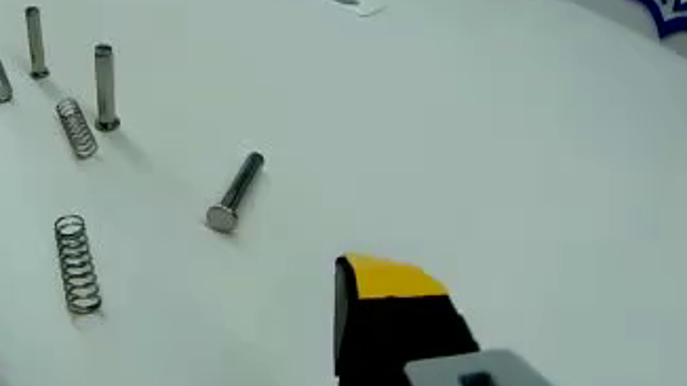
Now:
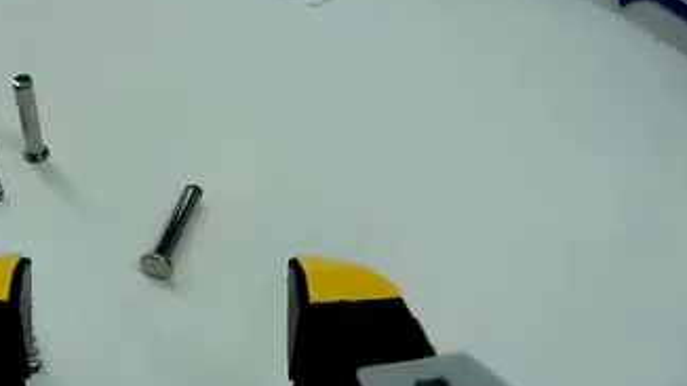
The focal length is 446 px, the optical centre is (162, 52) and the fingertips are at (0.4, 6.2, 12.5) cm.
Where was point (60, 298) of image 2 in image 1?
[126, 246]
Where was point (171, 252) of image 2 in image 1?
[236, 206]
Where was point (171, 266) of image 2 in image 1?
[236, 219]
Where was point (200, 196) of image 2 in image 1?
[262, 164]
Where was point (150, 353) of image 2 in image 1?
[211, 297]
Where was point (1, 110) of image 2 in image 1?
[68, 88]
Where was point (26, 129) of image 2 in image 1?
[100, 101]
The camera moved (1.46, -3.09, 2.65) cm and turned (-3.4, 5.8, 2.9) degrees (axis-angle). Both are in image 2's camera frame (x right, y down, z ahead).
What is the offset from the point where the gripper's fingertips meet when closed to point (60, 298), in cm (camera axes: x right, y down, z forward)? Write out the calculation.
Match in image 1: (126, 246)
Lens distortion: too large to triangulate
Estimated depth ≈ 18.5 cm
Right of the camera ≈ -4.9 cm
Down from the camera ≈ 11.7 cm
Offset = (right, down, depth) - fingertips = (-4.9, 11.7, 18.5) - (0.4, 6.2, 12.5) = (-5.3, 5.5, 6.0) cm
Is that point where the fingertips would close? no
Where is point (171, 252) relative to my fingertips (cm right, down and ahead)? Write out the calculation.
Match in image 1: (236, 206)
Lens distortion: too large to triangulate
Estimated depth ≈ 20.3 cm
Right of the camera ≈ 0.5 cm
Down from the camera ≈ 9.8 cm
Offset = (right, down, depth) - fingertips = (0.5, 9.8, 20.3) - (0.4, 6.2, 12.5) = (0.1, 3.6, 7.8) cm
Is that point where the fingertips would close? no
